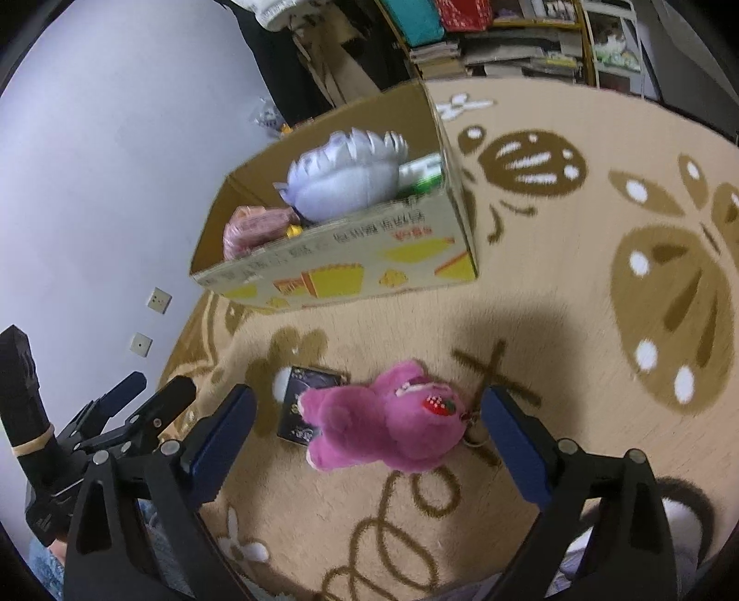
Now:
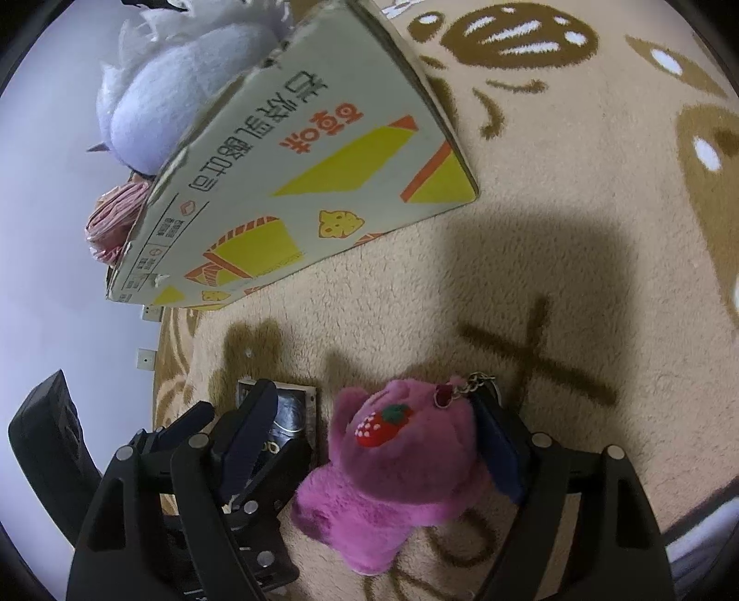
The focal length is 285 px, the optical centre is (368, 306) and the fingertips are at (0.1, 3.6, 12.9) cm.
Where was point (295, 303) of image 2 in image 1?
[343, 322]
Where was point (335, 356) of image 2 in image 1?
[368, 360]
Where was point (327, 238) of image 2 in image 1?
[382, 285]
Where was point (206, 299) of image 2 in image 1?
[269, 303]
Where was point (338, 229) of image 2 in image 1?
[392, 281]
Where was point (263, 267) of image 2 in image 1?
[329, 292]
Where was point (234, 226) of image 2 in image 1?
[335, 263]
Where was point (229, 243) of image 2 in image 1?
[325, 272]
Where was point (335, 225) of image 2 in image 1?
[391, 278]
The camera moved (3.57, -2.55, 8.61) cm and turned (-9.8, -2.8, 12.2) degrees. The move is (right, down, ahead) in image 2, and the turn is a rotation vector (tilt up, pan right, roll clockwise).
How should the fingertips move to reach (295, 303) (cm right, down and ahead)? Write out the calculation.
Match in image 1: (343, 322)
Lens distortion: small
Corrected for the turn = (343, 322) rotated by (9.8, 2.8, -12.2) degrees = (356, 277)
Parallax in x = 356 - 295 = 61 px
Pixels from centre = 356 - 368 = -12 px
Depth = (focal length * move right - pixels from centre * move ahead) / parallax = (285 * 3.57 - (-12) * 8.61) / 61 = (1017.45 - (-103.32)) / 61 = 1120.77 / 61 = 18.4 cm
Right of the camera = (x - centre x) * depth / focal length = (295 - 368) * 18.4 / 285 = -4.7 cm
Down from the camera = (y - centre y) * depth / focal length = (303 - 306) * 18.4 / 285 = -0.2 cm
Offset = (right, down, depth) - fingertips = (-4.7, -0.2, 18.4) - (0.1, 3.6, 12.9) = (-4.8, -3.8, 5.5) cm
Between the fingers? no
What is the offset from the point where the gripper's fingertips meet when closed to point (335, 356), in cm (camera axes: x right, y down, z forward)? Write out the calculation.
Match in image 1: (368, 360)
Lens distortion: small
Corrected for the turn = (368, 360) rotated by (9.8, 2.8, -12.2) degrees = (388, 308)
Parallax in x = 388 - 335 = 53 px
Pixels from centre = 388 - 368 = 20 px
Depth = (focal length * move right - pixels from centre * move ahead) / parallax = (285 * 3.57 - 20 * 8.61) / 53 = (1017.45 - 172.2) / 53 = 845.25 / 53 = 15.9 cm
Right of the camera = (x - centre x) * depth / focal length = (335 - 368) * 15.9 / 285 = -1.8 cm
Down from the camera = (y - centre y) * depth / focal length = (356 - 306) * 15.9 / 285 = 2.8 cm
Offset = (right, down, depth) - fingertips = (-1.8, 2.8, 15.9) - (0.1, 3.6, 12.9) = (-1.9, -0.8, 3.0) cm
Between the fingers? no
